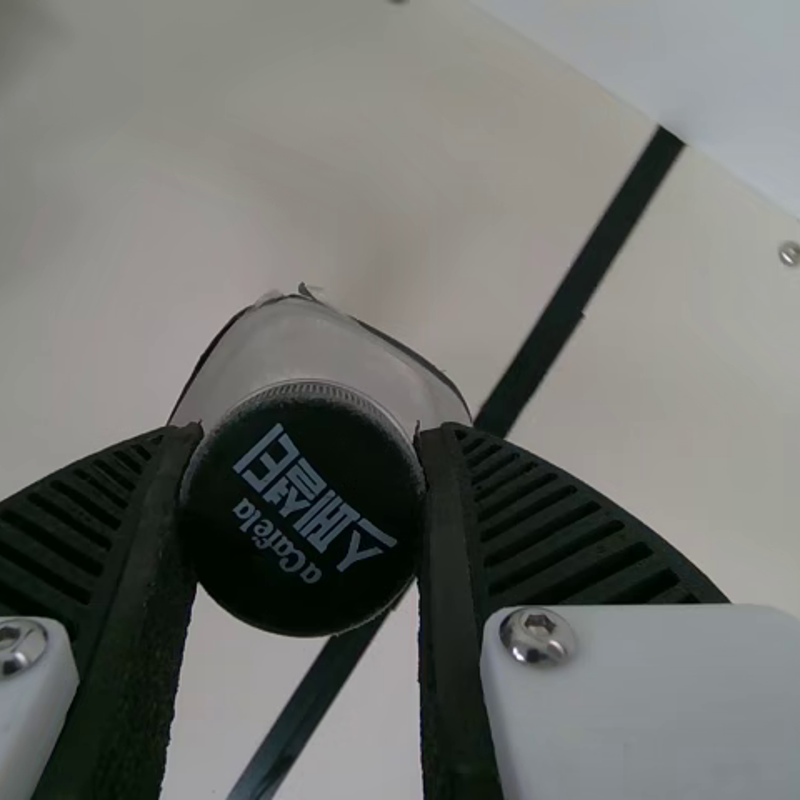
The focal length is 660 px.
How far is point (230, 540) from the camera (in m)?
0.099
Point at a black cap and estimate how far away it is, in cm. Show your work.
Location: (302, 490)
Edge pixels: (302, 382), (302, 634)
Apparent size = 634 - 382 = 252 px
True size ~ 4.0 cm
Depth = focal length * true size / apparent size = 660 * 4.0 / 252 = 10.5 cm
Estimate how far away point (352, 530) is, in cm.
9.9
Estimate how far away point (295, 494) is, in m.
0.097
